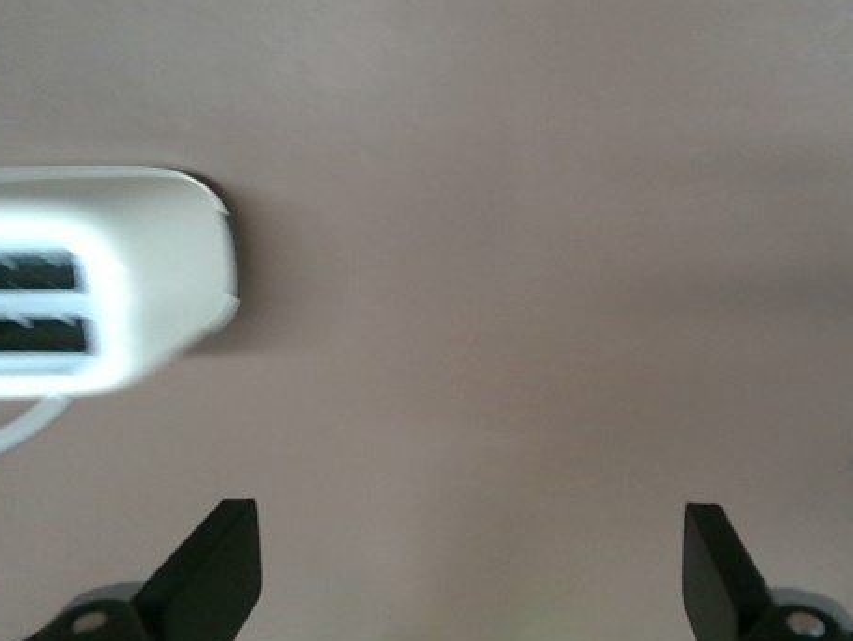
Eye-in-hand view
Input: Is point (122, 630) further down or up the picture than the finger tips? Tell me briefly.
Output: In the picture, point (122, 630) appears further down.
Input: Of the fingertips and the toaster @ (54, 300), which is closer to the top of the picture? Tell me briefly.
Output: The toaster @ (54, 300) is nearer the top of the picture than the fingertips.
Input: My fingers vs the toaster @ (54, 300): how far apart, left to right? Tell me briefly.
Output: 28.3 centimetres to the left.
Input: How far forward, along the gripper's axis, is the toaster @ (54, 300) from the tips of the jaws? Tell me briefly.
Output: Roughly 29.2 centimetres ahead of the tips.
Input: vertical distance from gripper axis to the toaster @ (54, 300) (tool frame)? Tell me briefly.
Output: I'd say 1.9 centimetres up.
